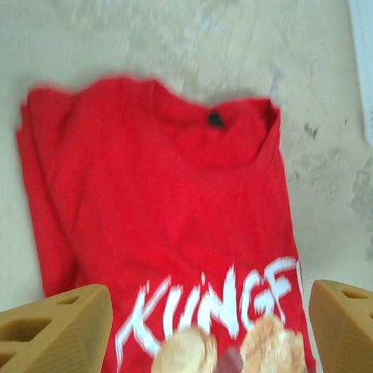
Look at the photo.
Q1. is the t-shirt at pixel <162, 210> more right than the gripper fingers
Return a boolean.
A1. False

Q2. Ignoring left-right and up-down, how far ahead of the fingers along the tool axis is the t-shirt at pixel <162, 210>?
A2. About 5.5 inches.

